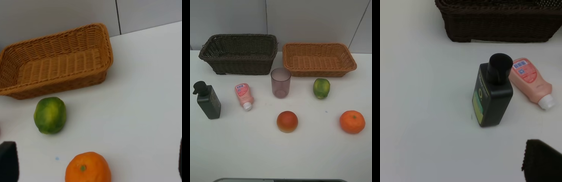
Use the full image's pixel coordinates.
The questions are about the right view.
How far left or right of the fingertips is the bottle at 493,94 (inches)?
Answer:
2.8 inches to the right
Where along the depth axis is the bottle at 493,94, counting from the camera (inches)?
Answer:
13.0 inches
